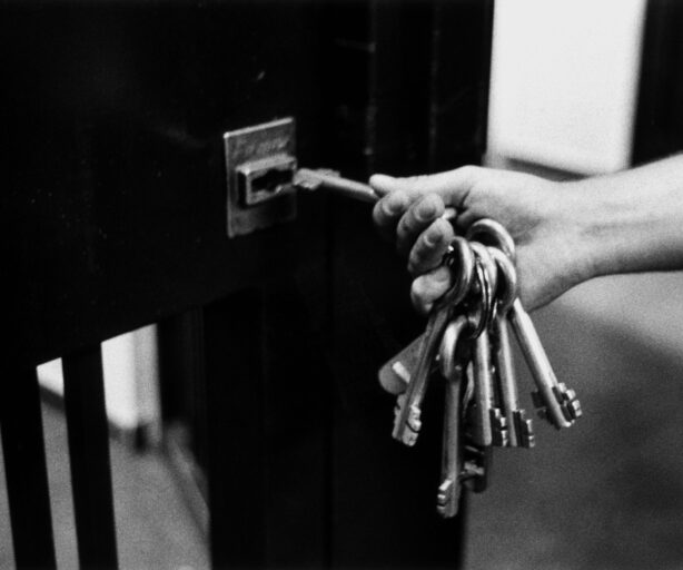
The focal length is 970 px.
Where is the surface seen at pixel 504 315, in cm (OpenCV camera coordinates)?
(9, 2, 54)

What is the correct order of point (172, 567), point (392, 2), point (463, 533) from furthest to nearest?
point (172, 567)
point (463, 533)
point (392, 2)

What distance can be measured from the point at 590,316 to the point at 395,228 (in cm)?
221

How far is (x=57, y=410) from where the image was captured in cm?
157

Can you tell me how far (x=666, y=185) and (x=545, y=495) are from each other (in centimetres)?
138

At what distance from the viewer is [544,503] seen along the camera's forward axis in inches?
75.8

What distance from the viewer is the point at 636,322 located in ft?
8.63

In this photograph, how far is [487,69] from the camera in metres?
0.73

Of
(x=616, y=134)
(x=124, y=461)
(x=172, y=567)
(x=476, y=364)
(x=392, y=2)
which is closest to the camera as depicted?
(x=476, y=364)

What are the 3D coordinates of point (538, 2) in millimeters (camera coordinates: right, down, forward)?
(563, -805, 2770)

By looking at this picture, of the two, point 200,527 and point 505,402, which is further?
point 200,527

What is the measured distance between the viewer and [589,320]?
268 cm

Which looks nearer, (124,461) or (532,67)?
(124,461)

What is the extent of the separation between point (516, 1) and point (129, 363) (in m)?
1.64

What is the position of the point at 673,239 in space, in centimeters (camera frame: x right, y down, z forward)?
(23, -3, 66)

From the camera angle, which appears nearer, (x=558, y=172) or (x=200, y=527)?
(x=200, y=527)

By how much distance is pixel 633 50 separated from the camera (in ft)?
8.68

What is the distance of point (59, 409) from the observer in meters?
1.54

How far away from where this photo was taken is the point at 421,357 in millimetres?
542

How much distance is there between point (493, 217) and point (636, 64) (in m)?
2.22

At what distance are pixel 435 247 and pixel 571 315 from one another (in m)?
2.26

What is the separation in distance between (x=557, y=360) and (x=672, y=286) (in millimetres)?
566

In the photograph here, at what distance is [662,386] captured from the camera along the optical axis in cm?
236
